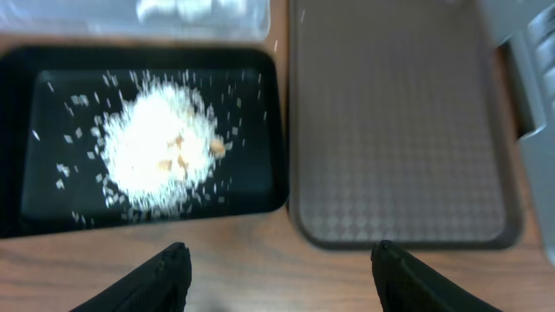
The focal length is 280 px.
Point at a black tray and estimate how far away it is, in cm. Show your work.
Position in the image: (39, 206)
Endpoints: (128, 49), (145, 221)
Apparent span = √((145 − 128)² + (221 − 49)²) = 173 px
Physical span ≈ 18.4 cm
Depth = focal length × physical span ÷ apparent span = 280 × 18.4 ÷ 173 = 29.8 cm
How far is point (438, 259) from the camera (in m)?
0.326
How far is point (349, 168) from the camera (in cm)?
33.8
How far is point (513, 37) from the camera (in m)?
0.400
